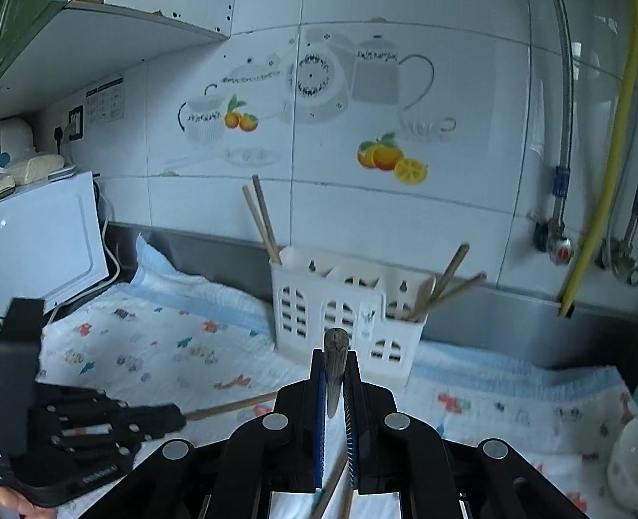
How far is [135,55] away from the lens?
43.1 centimetres

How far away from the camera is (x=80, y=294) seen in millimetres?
552

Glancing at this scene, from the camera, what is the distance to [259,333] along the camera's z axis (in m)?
0.49

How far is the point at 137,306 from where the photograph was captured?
530 mm

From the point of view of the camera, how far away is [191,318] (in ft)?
1.68

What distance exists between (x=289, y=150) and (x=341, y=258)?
0.19 meters

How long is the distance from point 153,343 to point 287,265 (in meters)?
0.25

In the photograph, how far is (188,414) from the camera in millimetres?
325

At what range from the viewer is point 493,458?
5.7 cm

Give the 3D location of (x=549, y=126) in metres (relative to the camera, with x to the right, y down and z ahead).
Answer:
(0.308, -0.187, 0.324)

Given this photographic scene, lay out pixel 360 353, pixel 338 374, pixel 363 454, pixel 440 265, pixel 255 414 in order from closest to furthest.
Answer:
pixel 363 454
pixel 338 374
pixel 255 414
pixel 360 353
pixel 440 265

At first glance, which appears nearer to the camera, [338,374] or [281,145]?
[338,374]

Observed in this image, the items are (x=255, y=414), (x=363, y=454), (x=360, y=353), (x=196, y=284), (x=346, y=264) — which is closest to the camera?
(x=363, y=454)

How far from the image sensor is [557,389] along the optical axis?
0.35m

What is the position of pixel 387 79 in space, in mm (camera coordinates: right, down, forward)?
(91, -247, 383)

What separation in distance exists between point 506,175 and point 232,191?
0.43 meters

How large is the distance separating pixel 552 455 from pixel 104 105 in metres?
1.02

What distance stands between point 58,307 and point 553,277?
883mm

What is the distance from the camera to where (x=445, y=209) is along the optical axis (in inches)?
16.57

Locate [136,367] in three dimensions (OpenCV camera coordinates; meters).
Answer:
(-0.263, 0.150, 0.386)

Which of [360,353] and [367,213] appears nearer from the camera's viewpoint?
[360,353]

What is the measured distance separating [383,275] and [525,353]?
0.28 m
